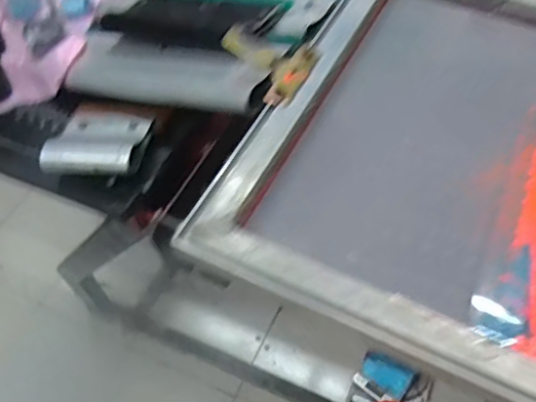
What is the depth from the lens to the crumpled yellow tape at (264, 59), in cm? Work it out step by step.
Opposite edges: (225, 32), (303, 83)
Actual size across the line of sight ≈ 9.4 cm
Size in the image = √((303 - 225)² + (83 - 32)²) = 93 px
Focal length ≈ 560 px
Distance = focal length · actual size / size in the image = 560 · 9.4 / 93 = 56.6 cm
